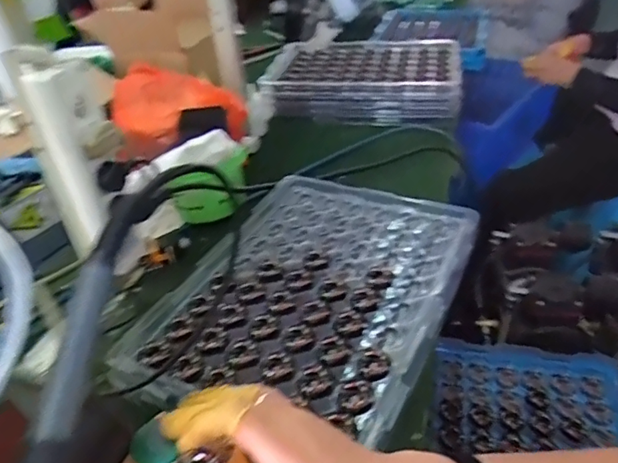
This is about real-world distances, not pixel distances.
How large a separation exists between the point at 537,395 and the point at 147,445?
0.557 m

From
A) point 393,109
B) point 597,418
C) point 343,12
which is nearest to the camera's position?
point 597,418

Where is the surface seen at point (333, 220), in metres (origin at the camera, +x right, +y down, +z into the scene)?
(0.032, -0.014, 0.674)

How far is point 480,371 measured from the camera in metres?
0.752

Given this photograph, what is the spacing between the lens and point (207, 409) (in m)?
0.340

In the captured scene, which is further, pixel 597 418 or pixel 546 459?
pixel 597 418

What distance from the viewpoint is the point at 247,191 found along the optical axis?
0.718 m

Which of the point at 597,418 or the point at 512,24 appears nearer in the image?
the point at 597,418

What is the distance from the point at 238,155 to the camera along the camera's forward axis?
2.291 feet

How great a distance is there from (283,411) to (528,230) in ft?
2.538

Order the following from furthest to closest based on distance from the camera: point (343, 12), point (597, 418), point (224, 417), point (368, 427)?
point (343, 12) → point (597, 418) → point (368, 427) → point (224, 417)

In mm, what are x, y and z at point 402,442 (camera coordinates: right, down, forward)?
(79, 179, 438)

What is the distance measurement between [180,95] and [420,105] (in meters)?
0.429

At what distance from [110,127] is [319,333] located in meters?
0.295

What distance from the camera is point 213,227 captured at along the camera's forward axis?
78.3 cm

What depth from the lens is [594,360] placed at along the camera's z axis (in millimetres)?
738

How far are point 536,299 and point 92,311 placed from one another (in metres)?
0.794

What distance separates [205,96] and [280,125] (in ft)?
0.835

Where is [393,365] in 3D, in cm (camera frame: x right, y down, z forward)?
(7.8, 12.4, 48.0)

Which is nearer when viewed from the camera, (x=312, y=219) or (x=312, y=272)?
(x=312, y=272)

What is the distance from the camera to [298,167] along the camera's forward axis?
1059 millimetres

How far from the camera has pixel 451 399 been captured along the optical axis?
0.716 m

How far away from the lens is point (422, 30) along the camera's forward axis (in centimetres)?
148.1
